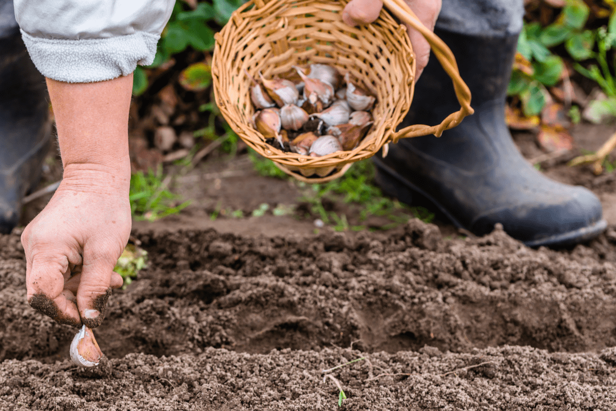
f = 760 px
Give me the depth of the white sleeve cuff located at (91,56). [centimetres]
Roughly 67.8cm
